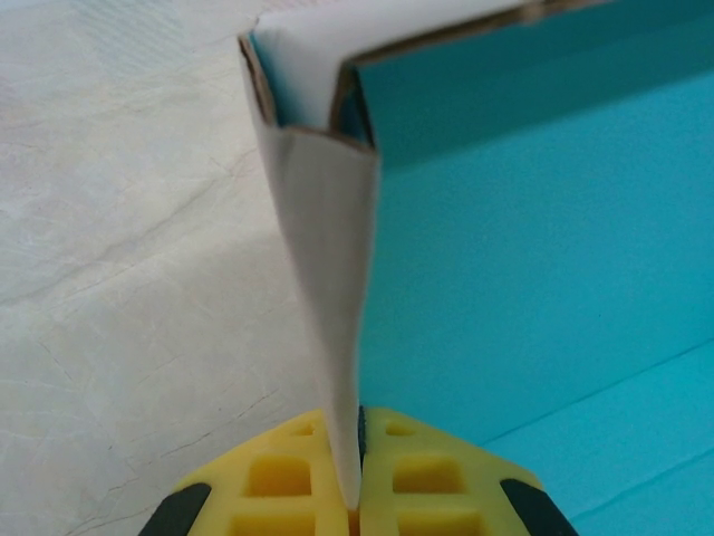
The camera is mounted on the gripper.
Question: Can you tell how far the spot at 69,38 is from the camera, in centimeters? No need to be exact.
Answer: 35cm.

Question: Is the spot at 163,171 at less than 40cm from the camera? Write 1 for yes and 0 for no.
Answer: 1

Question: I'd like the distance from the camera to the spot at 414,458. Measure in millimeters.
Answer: 69mm.

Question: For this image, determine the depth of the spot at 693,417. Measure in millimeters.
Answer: 144mm.

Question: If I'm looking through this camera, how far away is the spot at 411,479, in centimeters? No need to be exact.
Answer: 7cm.

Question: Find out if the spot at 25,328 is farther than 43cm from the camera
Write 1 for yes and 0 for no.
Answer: 0

